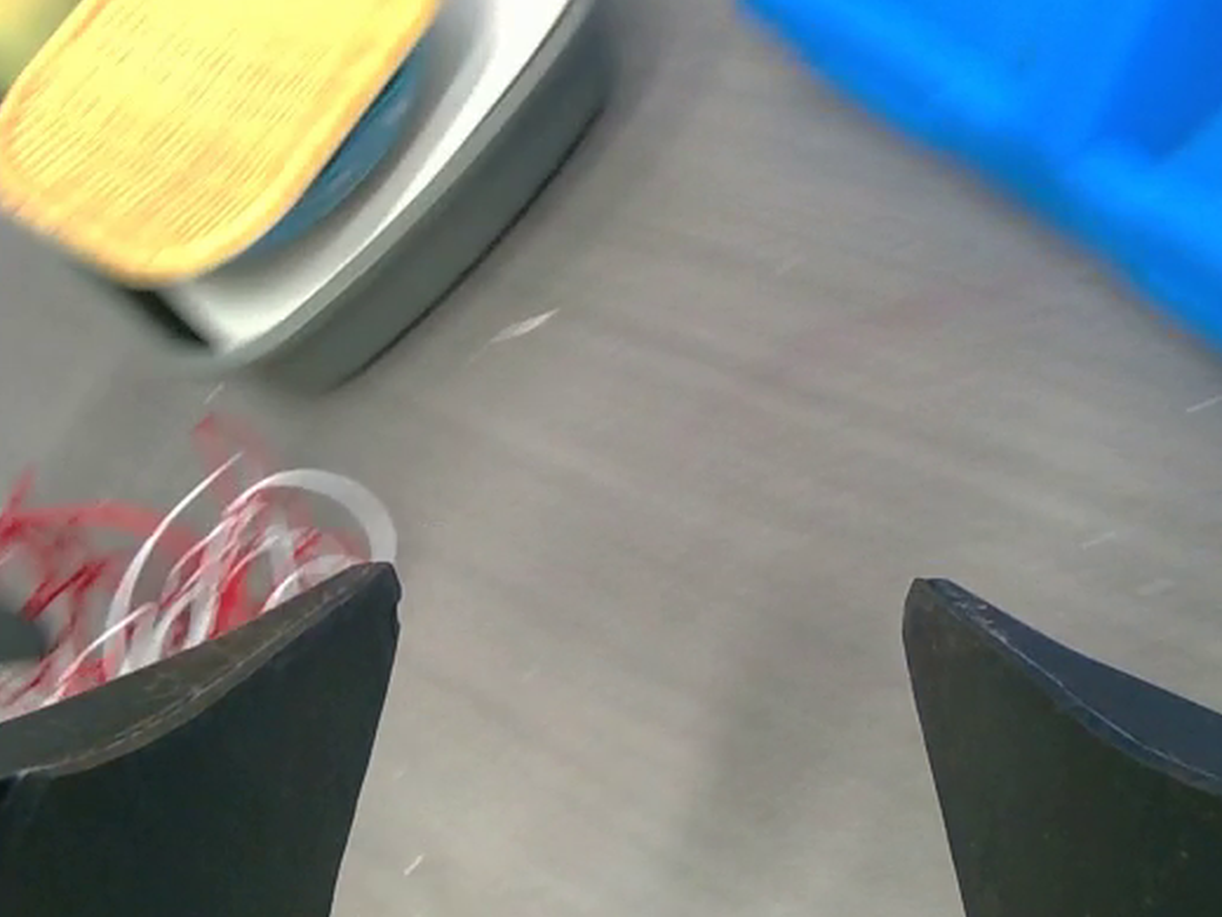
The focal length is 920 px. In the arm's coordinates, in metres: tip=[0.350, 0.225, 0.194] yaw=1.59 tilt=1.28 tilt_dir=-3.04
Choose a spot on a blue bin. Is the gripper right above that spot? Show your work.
Blue bin: pixel (1180, 88)
Spot straight below the gripper: (800, 737)
Offset right in the image ≈ 0.145 m
Offset up in the image ≈ 0.201 m
Image right, in the arm's axes = (cos(yaw), sin(yaw)) = (cos(1.59), sin(1.59)) = (-0.019, 1.000)
Image up, in the arm's axes = (-sin(yaw), cos(yaw)) = (-1.000, -0.019)
Move = offset right × image right + offset up × image up = 0.145 × (-0.019, 1.000) + 0.201 × (-1.000, -0.019) = (-0.204, 0.141) m
Target = tip + move = (0.350, 0.225) + (-0.204, 0.141) = (0.146, 0.366) m
Distance to move = √((-0.204)² + 0.141²) = 0.248 m
Lined up (within 0.02 m)? 0.248 ≥ 0.02, so no
